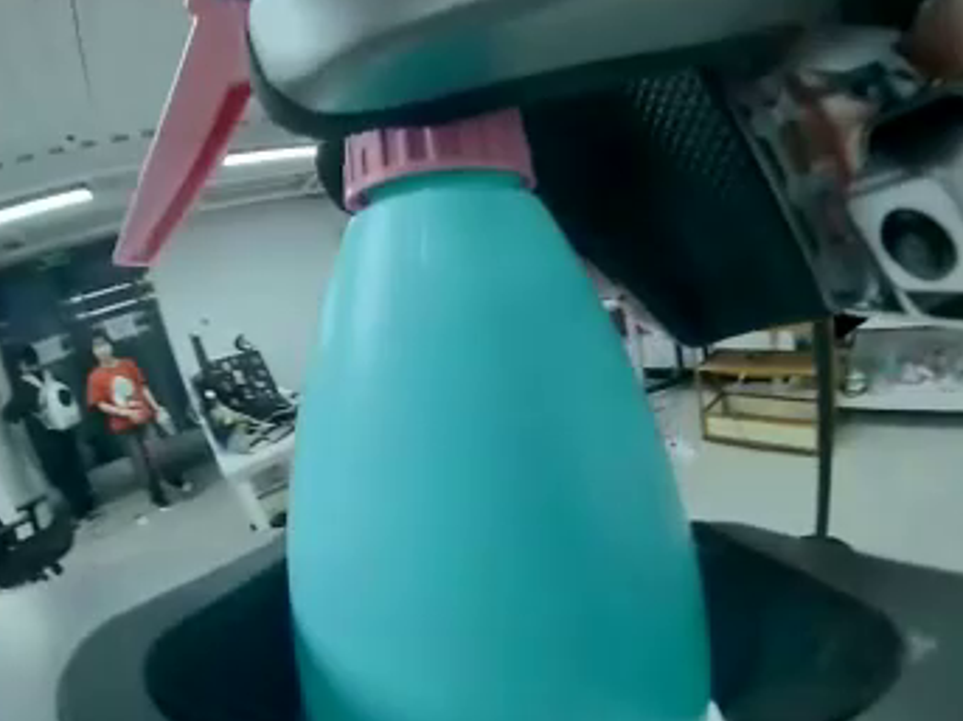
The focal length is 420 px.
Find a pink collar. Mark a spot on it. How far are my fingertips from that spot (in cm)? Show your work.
Where the fingertips would meet: pixel (522, 515), depth ≈ 11.0 cm
Pink collar: pixel (433, 158), depth ≈ 8.0 cm
Forward = object depth − fingertip depth = 8.0 − 11.0 = -3.0 cm
Right of the fingertips ≈ -2.0 cm
Down from the fingertips ≈ -8.6 cm
Distance = √(forward² + right² + down²) = √((-3.0)² + (-2.0)² + (-8.6)²) = 9.3 cm
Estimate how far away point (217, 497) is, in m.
3.221
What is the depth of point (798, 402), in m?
2.185
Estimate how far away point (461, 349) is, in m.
0.072
